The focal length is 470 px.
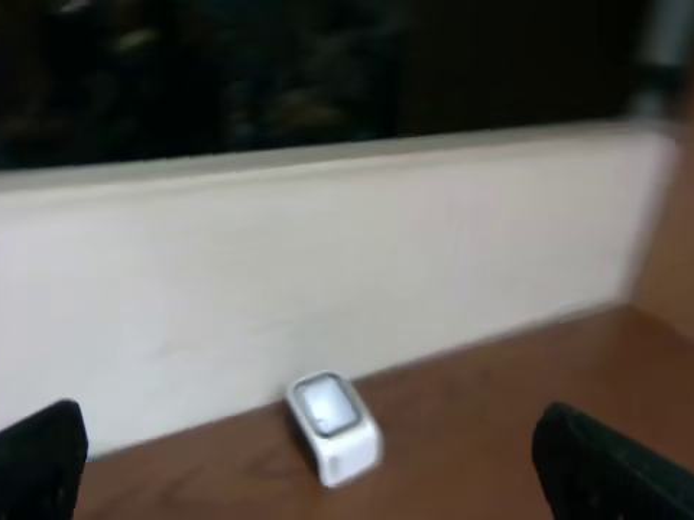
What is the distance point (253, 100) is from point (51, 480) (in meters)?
0.572

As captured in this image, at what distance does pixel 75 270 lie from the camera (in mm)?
489

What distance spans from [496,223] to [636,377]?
1.197ft

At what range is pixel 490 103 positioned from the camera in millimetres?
778

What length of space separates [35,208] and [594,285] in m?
1.048

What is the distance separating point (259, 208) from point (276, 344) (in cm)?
21.3

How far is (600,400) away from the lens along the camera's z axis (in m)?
0.785

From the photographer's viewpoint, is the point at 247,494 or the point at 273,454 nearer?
the point at 247,494

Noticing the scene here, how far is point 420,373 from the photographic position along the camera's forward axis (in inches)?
31.98

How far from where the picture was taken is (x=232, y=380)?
66.3 cm

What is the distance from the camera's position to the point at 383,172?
648 millimetres

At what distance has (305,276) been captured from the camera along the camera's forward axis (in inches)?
25.68

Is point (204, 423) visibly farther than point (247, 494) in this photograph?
Yes

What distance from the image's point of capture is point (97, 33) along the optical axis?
1.572ft

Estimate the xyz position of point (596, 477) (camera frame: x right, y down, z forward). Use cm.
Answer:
(4.0, 3.5, 7.9)

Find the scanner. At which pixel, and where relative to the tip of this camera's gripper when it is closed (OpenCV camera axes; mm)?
[337, 431], offset (-4, 185, 506)

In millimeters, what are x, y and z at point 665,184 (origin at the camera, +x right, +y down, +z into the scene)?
(625, -150, 972)

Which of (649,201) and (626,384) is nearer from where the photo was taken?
(626,384)
